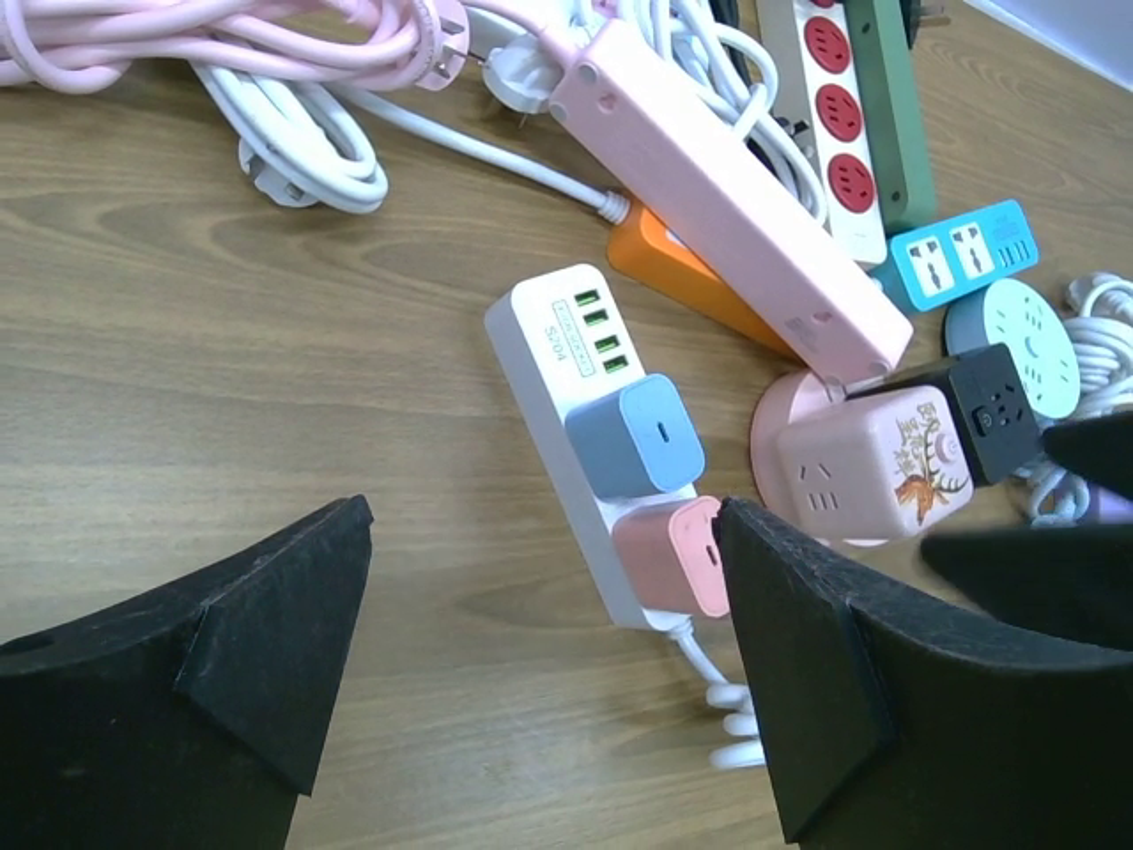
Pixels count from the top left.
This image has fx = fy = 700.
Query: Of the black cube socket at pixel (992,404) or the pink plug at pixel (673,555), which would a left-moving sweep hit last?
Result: the pink plug
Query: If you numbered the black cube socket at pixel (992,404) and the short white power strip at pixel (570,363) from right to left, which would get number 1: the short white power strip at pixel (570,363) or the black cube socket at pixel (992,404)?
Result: the black cube socket
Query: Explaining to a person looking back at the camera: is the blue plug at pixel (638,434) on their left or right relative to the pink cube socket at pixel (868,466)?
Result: right
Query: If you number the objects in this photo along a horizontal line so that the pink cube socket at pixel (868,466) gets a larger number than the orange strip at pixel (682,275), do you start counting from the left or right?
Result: left
